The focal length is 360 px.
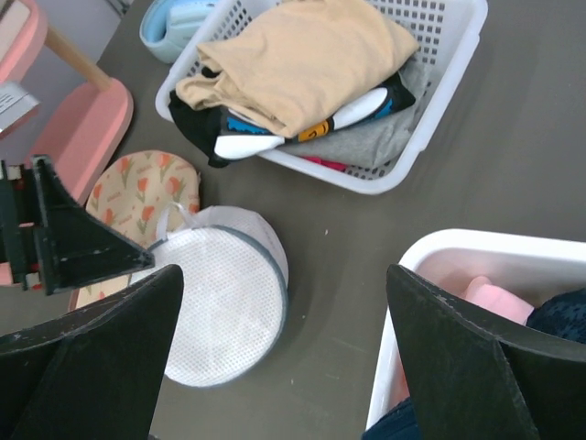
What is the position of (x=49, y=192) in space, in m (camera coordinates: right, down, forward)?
(-0.176, -0.022, 0.258)

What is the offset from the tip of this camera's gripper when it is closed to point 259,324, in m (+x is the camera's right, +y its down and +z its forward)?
(-0.028, 0.075, 0.190)

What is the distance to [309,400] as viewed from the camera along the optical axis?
39.0 centimetres

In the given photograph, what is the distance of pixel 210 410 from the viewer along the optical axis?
419 mm

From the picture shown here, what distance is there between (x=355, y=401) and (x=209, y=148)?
0.32 meters

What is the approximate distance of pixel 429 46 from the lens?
1.471 feet

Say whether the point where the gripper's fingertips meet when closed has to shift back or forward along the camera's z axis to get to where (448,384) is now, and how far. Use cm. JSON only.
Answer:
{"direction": "back", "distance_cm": 5.7}

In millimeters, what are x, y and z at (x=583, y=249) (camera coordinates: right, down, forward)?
(178, 16, 216)

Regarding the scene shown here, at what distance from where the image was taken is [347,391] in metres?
0.38

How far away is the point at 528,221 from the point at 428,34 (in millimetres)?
253

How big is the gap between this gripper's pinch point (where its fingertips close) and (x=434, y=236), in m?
0.14

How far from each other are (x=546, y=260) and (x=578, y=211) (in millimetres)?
208

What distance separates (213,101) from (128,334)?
0.37m

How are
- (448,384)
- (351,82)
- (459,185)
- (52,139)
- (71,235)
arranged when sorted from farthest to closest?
(52,139)
(459,185)
(351,82)
(71,235)
(448,384)

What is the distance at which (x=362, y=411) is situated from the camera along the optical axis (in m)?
0.37

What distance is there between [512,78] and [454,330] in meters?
0.48

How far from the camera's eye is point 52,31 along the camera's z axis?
513 millimetres

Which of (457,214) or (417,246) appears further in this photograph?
(457,214)

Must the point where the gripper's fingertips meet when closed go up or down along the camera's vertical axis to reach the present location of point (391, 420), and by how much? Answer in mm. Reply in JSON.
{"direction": "down", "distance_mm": 86}

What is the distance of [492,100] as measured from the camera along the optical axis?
0.45 m

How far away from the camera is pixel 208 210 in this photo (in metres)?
0.44

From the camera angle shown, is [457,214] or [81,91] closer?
[457,214]

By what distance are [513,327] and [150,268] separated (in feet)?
0.95

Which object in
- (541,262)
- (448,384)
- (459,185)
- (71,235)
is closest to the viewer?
(448,384)

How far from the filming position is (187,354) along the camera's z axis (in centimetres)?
34.3

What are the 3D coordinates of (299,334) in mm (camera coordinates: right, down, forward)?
(8, 130, 419)

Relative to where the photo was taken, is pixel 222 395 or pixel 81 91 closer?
pixel 222 395
